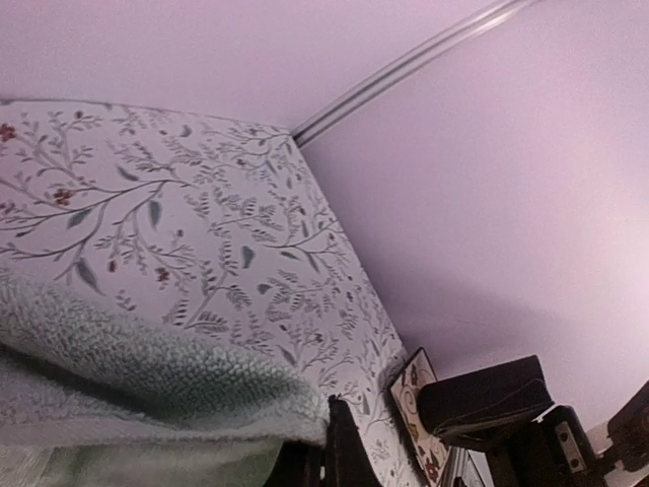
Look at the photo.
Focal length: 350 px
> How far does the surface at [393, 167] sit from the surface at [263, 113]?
Roughly 0.254 meters
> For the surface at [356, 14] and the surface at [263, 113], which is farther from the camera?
The surface at [263, 113]
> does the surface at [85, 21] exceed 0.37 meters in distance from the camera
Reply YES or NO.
NO
